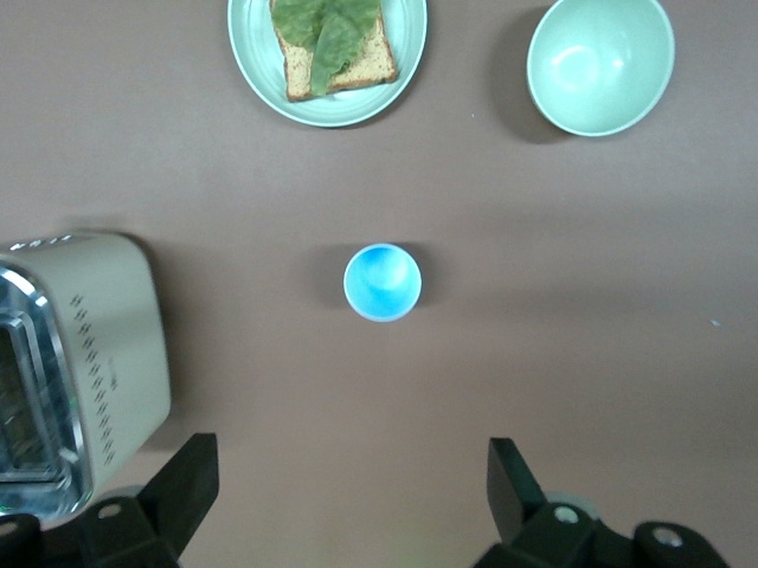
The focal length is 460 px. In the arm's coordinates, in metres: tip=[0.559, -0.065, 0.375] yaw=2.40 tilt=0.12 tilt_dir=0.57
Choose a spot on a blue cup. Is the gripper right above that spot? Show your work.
Blue cup: at (383, 275)
Spot straight below the gripper: (383, 277)
Error right in the picture ≈ 0.000 m
Error up in the picture ≈ 0.003 m
Picture right, in the arm's axes = (cos(yaw), sin(yaw)) = (cos(2.40), sin(2.40)) = (-0.737, 0.675)
Picture up, in the arm's axes = (-sin(yaw), cos(yaw)) = (-0.675, -0.737)
Move = error right * picture right + error up * picture up = 0.000 * (-0.737, 0.675) + 0.003 * (-0.675, -0.737) = (-0.002, -0.002) m
Goal = tip + move = (0.559, -0.065) + (-0.002, -0.002) = (0.557, -0.067) m
Length of the move = sqrt((-0.002)^2 + (-0.002)^2) = 0.003 m
Lined up (within 0.02 m)? 0.003 < 0.02, so yes
